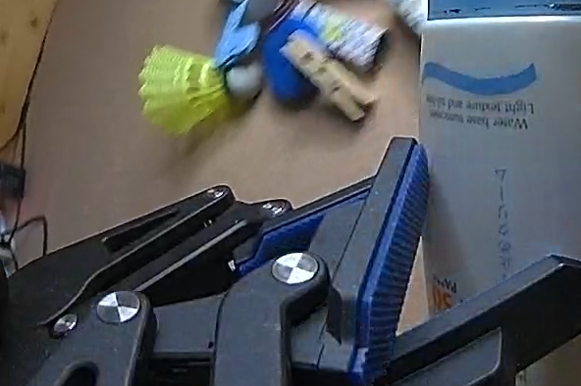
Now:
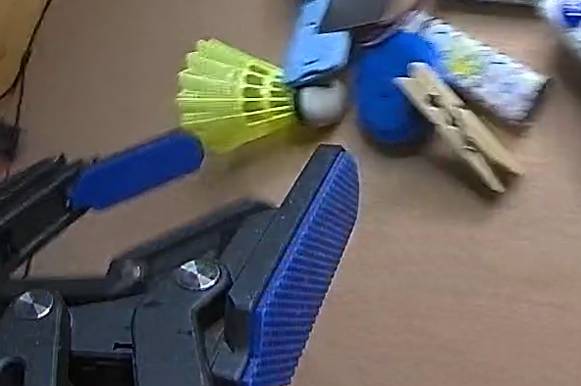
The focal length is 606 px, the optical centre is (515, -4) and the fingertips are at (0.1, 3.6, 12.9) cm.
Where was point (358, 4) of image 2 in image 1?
[262, 3]
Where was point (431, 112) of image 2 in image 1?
[306, 67]
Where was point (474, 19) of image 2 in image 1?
[342, 0]
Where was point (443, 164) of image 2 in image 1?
[325, 107]
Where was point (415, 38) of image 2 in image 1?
[301, 21]
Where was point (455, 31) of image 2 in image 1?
[328, 11]
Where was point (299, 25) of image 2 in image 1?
[226, 27]
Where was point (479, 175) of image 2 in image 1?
[346, 110]
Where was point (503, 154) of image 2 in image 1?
[363, 91]
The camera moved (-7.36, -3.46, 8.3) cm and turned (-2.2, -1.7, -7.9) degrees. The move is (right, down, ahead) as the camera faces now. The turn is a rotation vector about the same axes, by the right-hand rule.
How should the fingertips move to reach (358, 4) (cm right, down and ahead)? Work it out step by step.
Same point in image 1: (262, 3)
Lens distortion: too large to triangulate
Depth ≈ 28.7 cm
Right of the camera ≈ -7.6 cm
Down from the camera ≈ 0.4 cm
From the fingertips = (right, down, depth) - fingertips = (-7.6, 0.4, 28.7) - (0.1, 3.6, 12.9) = (-7.7, -3.2, 15.8) cm
Between the fingers? no
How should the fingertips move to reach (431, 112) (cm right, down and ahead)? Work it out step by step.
Same point in image 1: (306, 67)
Lens distortion: too large to triangulate
Depth ≈ 23.3 cm
Right of the camera = (x - centre x) · depth / focal length = (431 - 515) · 23.3 / 606 = -3.2 cm
Down from the camera = (y - centre y) · depth / focal length = (112 - (-4)) · 23.3 / 606 = 4.5 cm
From the fingertips = (right, down, depth) - fingertips = (-3.2, 4.5, 23.3) - (0.1, 3.6, 12.9) = (-3.3, 0.9, 10.4) cm
Between the fingers? no
